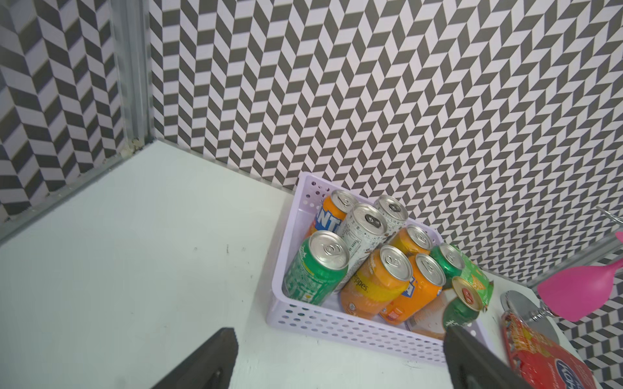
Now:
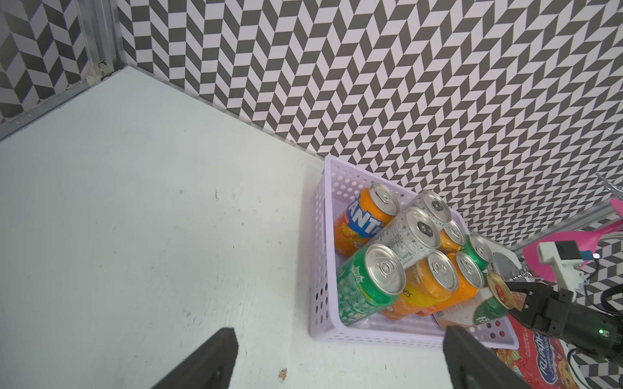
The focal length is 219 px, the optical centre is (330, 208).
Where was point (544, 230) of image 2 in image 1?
[559, 264]
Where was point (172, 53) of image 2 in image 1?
[193, 126]
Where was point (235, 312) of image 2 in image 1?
[243, 372]
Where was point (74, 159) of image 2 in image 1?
[104, 225]
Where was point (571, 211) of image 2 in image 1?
[582, 243]
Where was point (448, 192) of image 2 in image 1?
[453, 231]
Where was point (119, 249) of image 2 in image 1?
[136, 310]
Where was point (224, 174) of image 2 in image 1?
[235, 229]
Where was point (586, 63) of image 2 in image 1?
[562, 109]
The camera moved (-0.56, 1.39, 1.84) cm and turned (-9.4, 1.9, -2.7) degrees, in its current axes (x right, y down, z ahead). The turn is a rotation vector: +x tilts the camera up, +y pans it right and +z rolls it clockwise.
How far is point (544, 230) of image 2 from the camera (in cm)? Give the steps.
Match in image 1: (559, 264)
Lens distortion: small
With the camera's turn undone = (559, 264) rotated by (9.4, -1.9, 2.7) degrees = (536, 236)
Parallax in x = 536 − 544 = -8 px, too small to triangulate
Depth ≈ 72.1 cm
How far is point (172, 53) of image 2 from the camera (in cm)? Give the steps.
Match in image 1: (193, 126)
Lens distortion: small, but non-square pixels can throw off triangulation
Depth ≈ 36.7 cm
